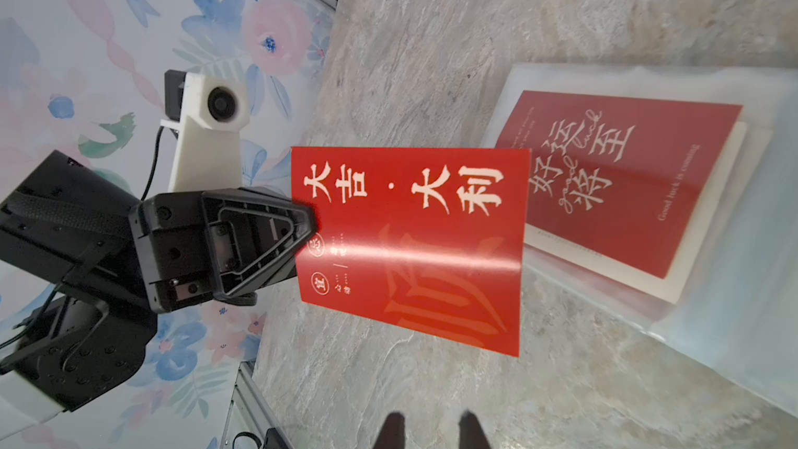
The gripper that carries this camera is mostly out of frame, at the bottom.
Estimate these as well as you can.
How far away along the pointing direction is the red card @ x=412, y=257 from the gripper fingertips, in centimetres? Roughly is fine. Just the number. 9
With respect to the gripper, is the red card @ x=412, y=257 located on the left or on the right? left
